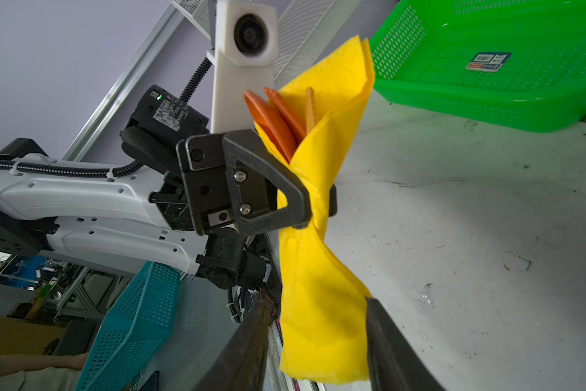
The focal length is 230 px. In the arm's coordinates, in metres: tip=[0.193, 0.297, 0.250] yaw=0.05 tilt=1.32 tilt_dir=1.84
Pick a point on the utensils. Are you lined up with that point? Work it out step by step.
Utensils: pixel (273, 125)
Spot straight below the gripper: (463, 370)
Offset right in the picture ≈ 0.012 m (as if seen from straight overhead; perspective puts the point's pixel left of the landing spot)
Offset up in the picture ≈ 0.065 m
Picture right, in the arm's axes = (cos(yaw), sin(yaw)) = (cos(0.05), sin(0.05)) = (0.999, 0.050)
Picture up, in the arm's axes = (-sin(yaw), cos(yaw)) = (-0.050, 0.999)
Move = offset right × picture right + offset up × picture up = 0.012 × (0.999, 0.050) + 0.065 × (-0.050, 0.999) = (0.009, 0.066) m
New position = tip + move = (0.193, 0.297) + (0.009, 0.066) = (0.202, 0.363) m
Length of the move = √(0.009² + 0.066²) = 0.067 m
Lined up (within 0.02 m)? 0.067 ≥ 0.02, so no
